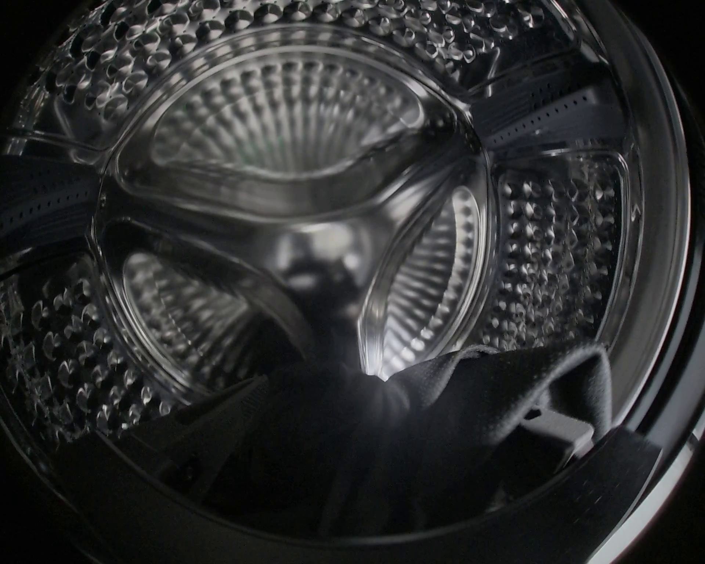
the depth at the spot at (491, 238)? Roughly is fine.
23 centimeters
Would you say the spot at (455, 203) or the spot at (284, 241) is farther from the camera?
The spot at (455, 203)
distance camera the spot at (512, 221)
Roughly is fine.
20 centimeters
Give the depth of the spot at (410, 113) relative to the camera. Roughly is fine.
16 centimeters
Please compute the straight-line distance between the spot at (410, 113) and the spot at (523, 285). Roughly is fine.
25 centimeters
